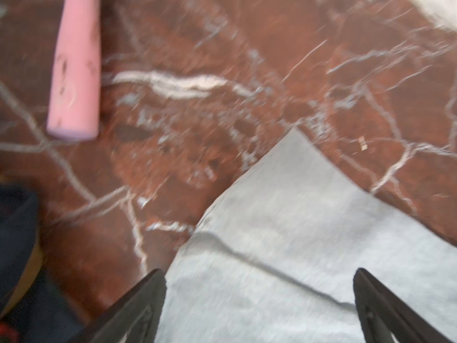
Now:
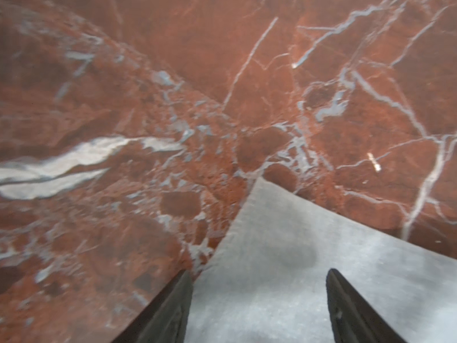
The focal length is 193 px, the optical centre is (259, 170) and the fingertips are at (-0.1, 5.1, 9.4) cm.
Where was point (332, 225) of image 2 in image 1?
[329, 170]
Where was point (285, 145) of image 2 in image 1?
[312, 115]
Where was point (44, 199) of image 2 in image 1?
[174, 98]
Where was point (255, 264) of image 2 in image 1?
[280, 176]
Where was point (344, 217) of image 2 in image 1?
[338, 169]
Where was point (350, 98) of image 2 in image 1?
[358, 100]
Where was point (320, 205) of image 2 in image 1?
[325, 156]
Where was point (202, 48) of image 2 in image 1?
[279, 44]
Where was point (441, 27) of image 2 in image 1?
[424, 77]
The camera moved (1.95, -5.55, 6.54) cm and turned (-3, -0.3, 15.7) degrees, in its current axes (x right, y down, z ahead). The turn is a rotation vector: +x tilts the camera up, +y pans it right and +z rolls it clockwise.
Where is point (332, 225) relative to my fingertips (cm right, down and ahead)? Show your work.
In image 1: (329, 170)
Lens distortion: small
Corrected for the turn = (329, 170) rotated by (3, 0.3, -15.7) degrees = (326, 141)
Parallax in y = 141 - 225 = -84 px
Pixels from centre = 141 - 170 = -29 px
Depth = (focal length * move down - pixels from centre * move ahead) / parallax = (193 * (-5.55) - (-29) * 6.54) / (-84) = (-1071.15 - (-189.66)) / (-84) = -881.49 / (-84) = 10.5 cm
Right of the camera ~ 4.0 cm
Down from the camera ~ 2.8 cm
Offset = (right, down, depth) - fingertips = (4.0, 2.8, 10.5) - (-0.1, 5.1, 9.4) = (4.1, -2.3, 1.1) cm
Between the fingers? no
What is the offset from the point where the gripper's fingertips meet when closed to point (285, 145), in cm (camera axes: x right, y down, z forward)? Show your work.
In image 1: (312, 115)
Lens distortion: small
Corrected for the turn = (312, 115) rotated by (3, 0.3, -15.7) degrees = (295, 91)
Parallax in y = 91 - 145 = -54 px
Pixels from centre = 91 - 170 = -79 px
Depth = (focal length * move down - pixels from centre * move ahead) / parallax = (193 * (-5.55) - (-79) * 6.54) / (-54) = (-1071.15 - (-516.66)) / (-54) = -554.49 / (-54) = 10.3 cm
Right of the camera = (x - centre x) * depth / focal length = (285 - 259) * 10.3 / 193 = 1.4 cm
Down from the camera = (y - centre y) * depth / focal length = (145 - 170) * 10.3 / 193 = -1.3 cm
Offset = (right, down, depth) - fingertips = (1.4, -1.3, 10.3) - (-0.1, 5.1, 9.4) = (1.5, -6.4, 0.9) cm
Between the fingers? no
